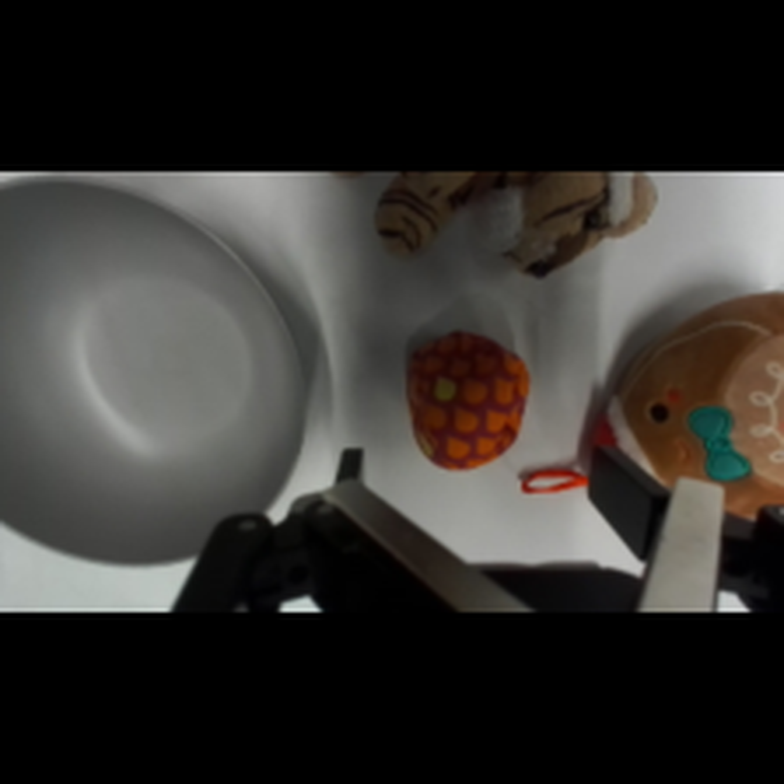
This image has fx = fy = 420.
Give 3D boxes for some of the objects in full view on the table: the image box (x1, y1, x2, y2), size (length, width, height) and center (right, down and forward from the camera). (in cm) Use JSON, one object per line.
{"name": "orange patterned beanbag", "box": [410, 332, 528, 472], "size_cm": [6.1, 5.4, 5.7], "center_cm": [3.7, 0.1, 22.0]}

